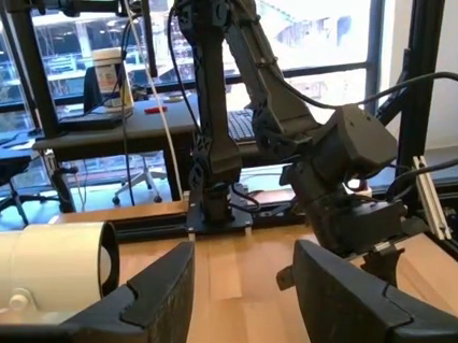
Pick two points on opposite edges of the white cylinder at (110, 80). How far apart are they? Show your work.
Physical size ≈ 11.3 cm
Endpoints: (98, 83), (128, 76)
Size in the image = √((128 - 98)² + (83 - 76)²) = 31 px
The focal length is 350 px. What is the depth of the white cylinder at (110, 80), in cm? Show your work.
Depth = focal length × physical size / size in the image = 350 × 11.3 / 31 = 127.6 cm
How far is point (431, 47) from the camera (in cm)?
54.6
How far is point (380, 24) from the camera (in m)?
3.097
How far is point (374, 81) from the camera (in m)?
3.286
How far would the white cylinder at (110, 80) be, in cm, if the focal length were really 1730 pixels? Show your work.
Depth = focal length × physical size / size in the image = 1730 × 11.3 / 31 = 630.6 cm
